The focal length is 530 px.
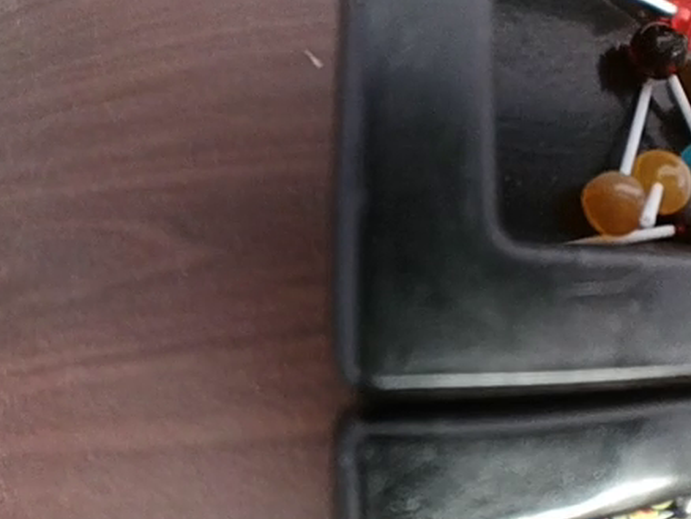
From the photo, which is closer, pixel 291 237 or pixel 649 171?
pixel 649 171

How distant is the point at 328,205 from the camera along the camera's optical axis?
0.148 m

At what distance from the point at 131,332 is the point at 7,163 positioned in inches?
2.97

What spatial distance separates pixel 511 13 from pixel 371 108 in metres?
0.095

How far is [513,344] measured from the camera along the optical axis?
41 millimetres

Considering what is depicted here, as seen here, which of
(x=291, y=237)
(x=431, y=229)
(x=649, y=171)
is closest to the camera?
(x=431, y=229)

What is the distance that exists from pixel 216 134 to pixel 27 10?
96 mm

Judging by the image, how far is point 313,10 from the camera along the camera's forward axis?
0.490ft

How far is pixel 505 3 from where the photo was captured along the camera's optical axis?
116 millimetres

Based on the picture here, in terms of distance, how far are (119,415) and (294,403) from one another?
0.057 m

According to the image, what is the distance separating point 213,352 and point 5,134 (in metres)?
0.107

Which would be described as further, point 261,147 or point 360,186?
point 261,147

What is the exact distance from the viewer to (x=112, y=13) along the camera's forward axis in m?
0.154

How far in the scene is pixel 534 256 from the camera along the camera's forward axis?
4.1 centimetres

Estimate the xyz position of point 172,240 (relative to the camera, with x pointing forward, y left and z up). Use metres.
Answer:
(0.150, 0.051, 0.006)

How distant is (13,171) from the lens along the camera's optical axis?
15.5 centimetres

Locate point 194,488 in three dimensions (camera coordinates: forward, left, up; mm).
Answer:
(148, 47, -69)

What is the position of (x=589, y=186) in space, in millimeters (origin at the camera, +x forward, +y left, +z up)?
(109, -54, 17)

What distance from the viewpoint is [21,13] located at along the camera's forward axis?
0.157m

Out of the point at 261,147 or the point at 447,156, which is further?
the point at 261,147

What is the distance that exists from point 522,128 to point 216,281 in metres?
0.092

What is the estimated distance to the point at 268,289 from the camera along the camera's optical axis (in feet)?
0.486

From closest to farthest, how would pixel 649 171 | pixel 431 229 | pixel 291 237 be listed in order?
pixel 431 229
pixel 649 171
pixel 291 237
